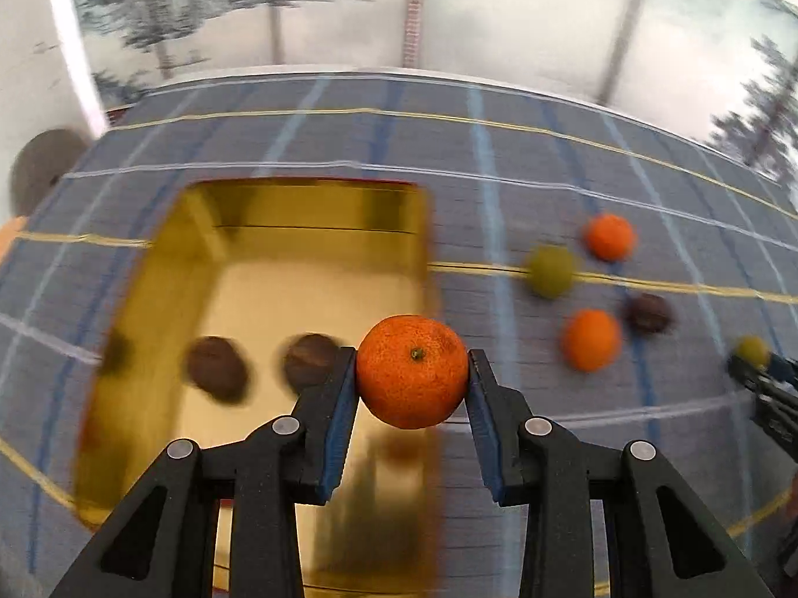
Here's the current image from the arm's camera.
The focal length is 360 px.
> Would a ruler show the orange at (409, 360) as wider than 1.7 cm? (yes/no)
yes
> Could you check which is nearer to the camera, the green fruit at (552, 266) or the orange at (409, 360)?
orange
